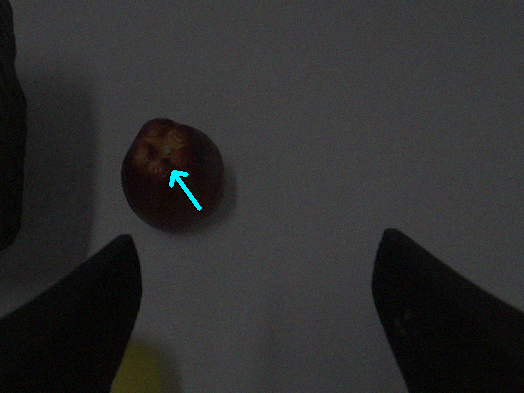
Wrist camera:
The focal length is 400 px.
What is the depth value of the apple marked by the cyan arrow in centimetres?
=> 22.0 centimetres
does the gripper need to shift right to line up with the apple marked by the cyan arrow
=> No
